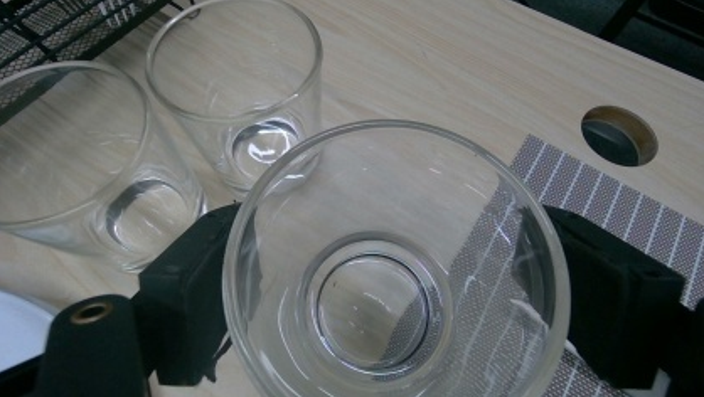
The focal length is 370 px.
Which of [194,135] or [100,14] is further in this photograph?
[100,14]

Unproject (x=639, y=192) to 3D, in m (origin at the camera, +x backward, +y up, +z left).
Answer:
(-0.225, 0.004, -0.178)

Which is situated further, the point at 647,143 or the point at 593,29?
the point at 593,29

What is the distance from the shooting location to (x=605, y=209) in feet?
0.72

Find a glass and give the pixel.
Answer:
(393, 266)

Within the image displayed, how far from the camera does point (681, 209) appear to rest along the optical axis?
0.22 m

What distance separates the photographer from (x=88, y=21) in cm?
23.3

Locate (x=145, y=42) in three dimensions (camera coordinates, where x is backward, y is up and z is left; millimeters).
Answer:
(-270, 116, 153)

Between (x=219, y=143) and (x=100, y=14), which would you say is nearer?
(x=219, y=143)

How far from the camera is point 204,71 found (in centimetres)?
19.2

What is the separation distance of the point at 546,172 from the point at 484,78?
8.2cm

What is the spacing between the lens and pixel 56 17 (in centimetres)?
23.0

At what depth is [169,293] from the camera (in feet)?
0.21

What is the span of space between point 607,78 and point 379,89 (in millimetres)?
169

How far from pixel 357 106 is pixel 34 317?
0.674 feet

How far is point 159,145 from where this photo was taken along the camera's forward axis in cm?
14.6

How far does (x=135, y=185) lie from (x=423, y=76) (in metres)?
0.20

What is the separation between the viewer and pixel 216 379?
0.17 metres
